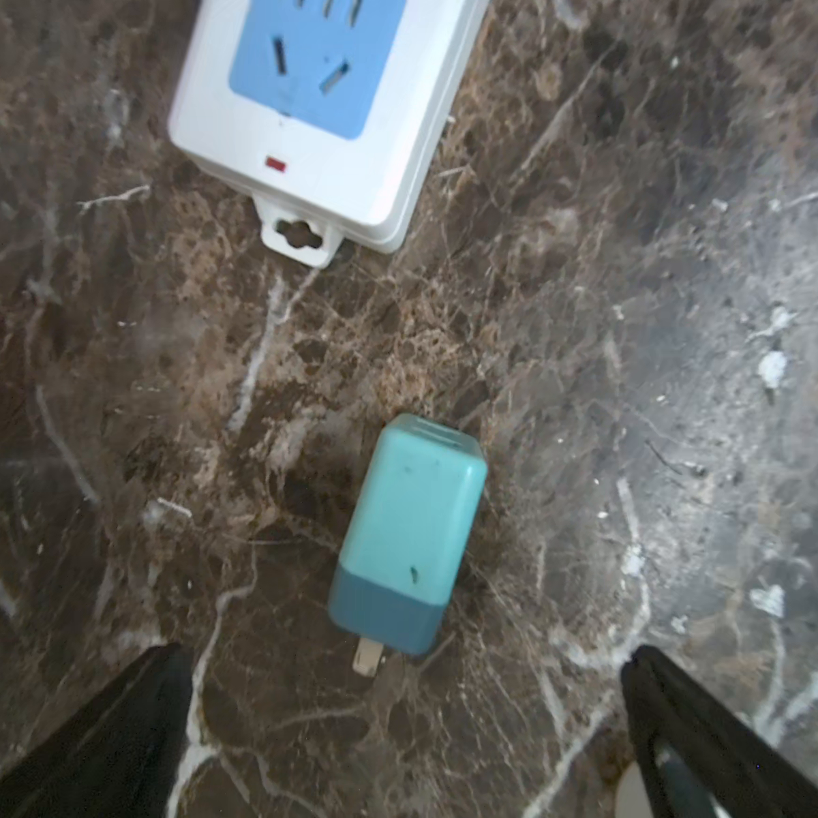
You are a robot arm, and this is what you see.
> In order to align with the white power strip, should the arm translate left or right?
The answer is left.
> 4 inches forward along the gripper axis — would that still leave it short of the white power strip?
no
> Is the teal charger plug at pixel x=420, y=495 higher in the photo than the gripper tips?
Yes.
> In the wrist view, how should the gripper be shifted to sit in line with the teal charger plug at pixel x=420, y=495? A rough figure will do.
Needs 0 inches right and 1 inch up to point at the teal charger plug.
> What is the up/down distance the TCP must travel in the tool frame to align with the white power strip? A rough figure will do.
Approximately 4 inches up.
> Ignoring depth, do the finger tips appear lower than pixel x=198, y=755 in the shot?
No.
